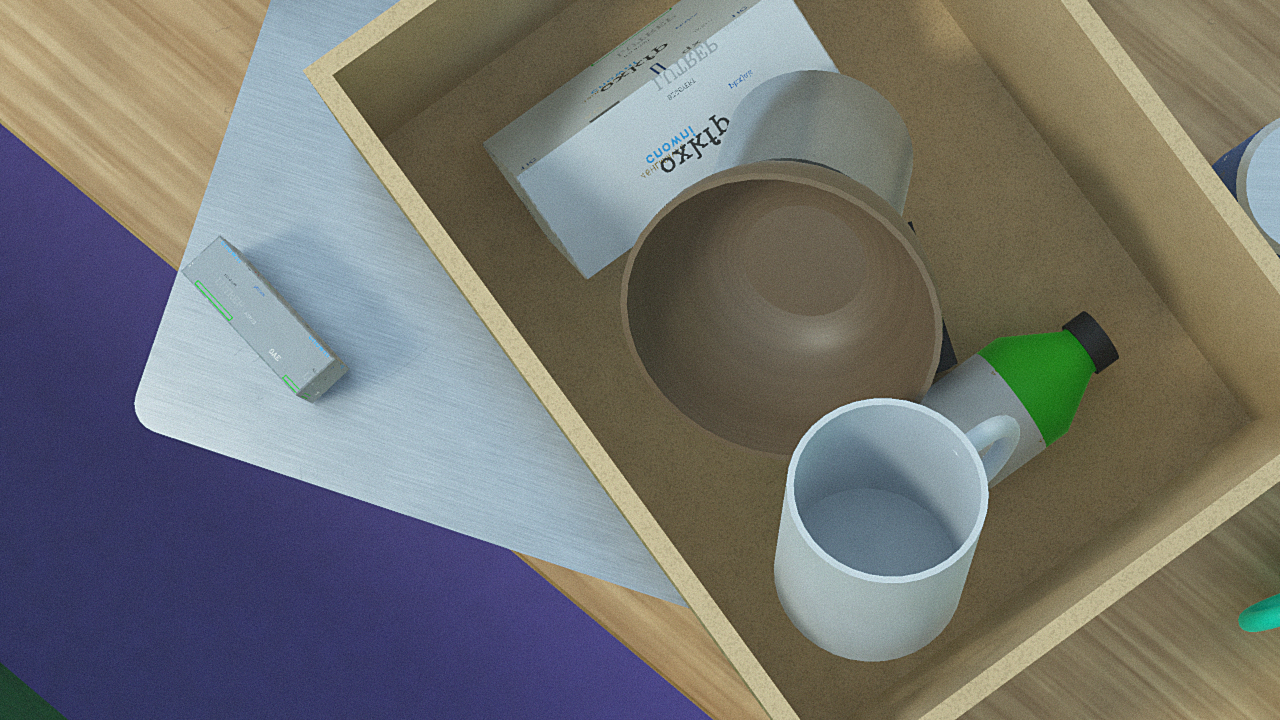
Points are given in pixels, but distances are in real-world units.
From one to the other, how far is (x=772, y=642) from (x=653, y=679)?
79.3 cm

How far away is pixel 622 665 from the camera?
89.12 inches

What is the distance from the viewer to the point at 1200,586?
1.487 meters

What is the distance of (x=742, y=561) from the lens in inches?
58.34

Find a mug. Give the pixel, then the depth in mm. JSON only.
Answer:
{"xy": [883, 521], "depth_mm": 1338}

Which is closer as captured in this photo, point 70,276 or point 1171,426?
point 1171,426

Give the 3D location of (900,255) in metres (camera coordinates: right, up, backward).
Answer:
(0.118, 0.047, -1.312)

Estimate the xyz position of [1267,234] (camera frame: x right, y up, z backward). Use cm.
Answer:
(30.2, 6.0, -138.9)

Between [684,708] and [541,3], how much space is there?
3.070ft

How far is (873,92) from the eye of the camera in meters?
1.367

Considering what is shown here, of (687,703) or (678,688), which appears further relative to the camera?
(687,703)

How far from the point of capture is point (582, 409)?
1487 millimetres

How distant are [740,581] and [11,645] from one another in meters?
0.960

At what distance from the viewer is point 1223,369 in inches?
57.81

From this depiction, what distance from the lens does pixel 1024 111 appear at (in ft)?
4.898

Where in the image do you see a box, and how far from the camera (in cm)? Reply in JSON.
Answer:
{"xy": [265, 320], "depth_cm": 141.8}

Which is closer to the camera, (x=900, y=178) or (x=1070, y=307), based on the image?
(x=900, y=178)

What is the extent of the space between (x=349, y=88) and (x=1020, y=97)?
1.187ft

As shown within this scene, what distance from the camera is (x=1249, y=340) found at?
1379 mm
